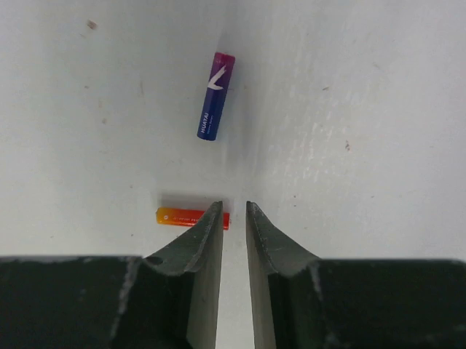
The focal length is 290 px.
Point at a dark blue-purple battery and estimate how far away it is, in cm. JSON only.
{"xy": [223, 62], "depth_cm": 13.4}
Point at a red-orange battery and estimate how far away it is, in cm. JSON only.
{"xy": [169, 216], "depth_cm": 17.0}
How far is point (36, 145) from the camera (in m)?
0.164
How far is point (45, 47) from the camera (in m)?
0.144
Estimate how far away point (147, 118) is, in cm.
15.4
